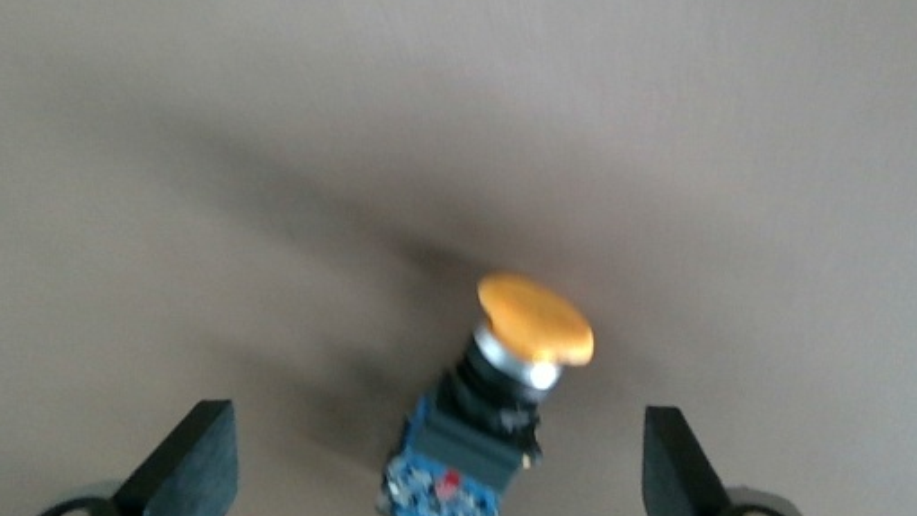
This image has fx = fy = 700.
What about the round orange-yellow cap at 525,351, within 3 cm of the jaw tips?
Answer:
nope
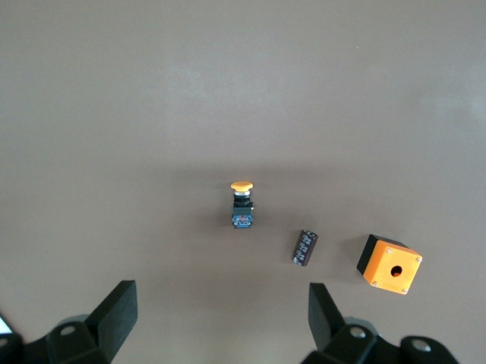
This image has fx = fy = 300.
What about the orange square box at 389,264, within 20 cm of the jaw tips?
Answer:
nope
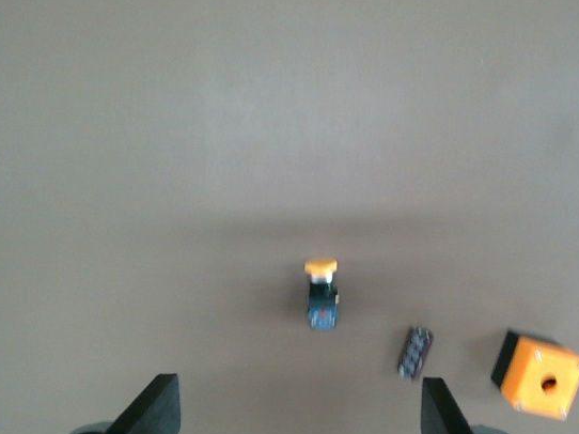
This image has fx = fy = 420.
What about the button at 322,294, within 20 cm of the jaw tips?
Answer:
nope
